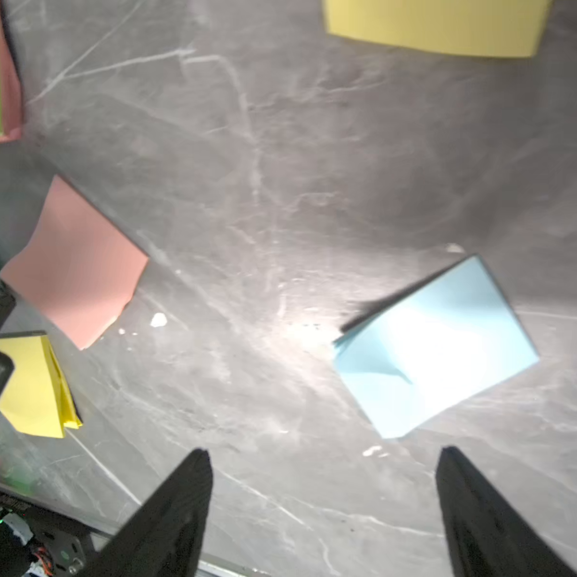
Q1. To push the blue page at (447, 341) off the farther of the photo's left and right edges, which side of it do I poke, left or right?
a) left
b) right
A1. b

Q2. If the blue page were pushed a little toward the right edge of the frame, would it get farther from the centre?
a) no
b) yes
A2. b

